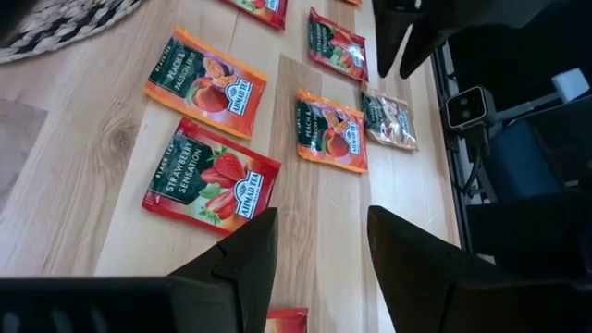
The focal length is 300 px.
[INFO] depth reading for the red strawberry sachet at [212, 186]: 191 millimetres
[INFO] lens-to-spot at [160, 148] distance: 184 millimetres
[INFO] the spot at [522, 77] depth: 1671 millimetres
